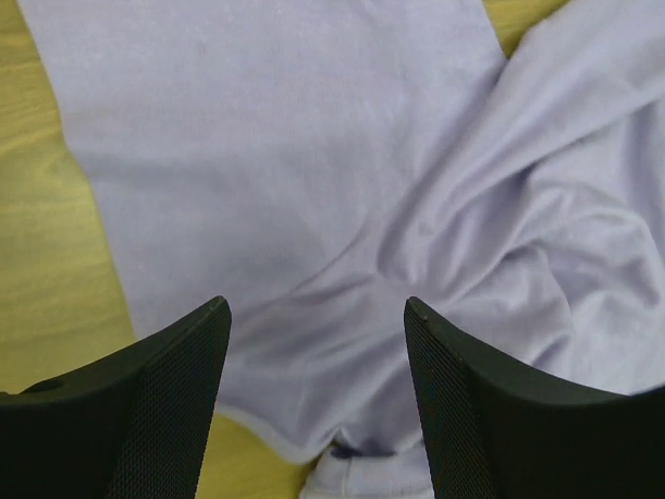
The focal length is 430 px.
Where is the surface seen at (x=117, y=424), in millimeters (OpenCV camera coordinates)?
(-37, 30, 72)

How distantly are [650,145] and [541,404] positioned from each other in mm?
256

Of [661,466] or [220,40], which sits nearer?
[661,466]

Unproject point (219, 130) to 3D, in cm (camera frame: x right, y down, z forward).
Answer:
(-4.9, -5.2, 18.5)

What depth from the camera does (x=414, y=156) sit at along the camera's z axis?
0.683ft

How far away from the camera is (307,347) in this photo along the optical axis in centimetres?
20.7

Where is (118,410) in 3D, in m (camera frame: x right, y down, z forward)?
(-0.037, 0.028, 0.072)

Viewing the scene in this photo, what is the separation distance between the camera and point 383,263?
0.21 meters

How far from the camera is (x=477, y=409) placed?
75mm

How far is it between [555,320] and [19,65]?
0.26m

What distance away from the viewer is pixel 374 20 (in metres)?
0.20

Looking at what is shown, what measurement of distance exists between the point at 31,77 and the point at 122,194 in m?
0.06

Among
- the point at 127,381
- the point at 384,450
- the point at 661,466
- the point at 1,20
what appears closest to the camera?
the point at 661,466

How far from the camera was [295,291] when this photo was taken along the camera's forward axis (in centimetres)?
20.2

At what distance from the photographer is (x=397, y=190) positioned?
0.683 ft

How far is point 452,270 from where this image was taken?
8.63 inches

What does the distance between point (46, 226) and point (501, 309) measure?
0.21 metres

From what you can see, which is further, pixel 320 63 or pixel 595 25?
pixel 595 25

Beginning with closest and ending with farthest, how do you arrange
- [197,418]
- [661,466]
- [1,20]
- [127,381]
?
[661,466] → [127,381] → [197,418] → [1,20]

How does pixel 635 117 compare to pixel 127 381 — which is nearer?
pixel 127 381

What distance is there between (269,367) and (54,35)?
166 mm

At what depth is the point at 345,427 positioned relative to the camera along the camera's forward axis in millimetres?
218

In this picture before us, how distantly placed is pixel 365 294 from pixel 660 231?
18.4 cm
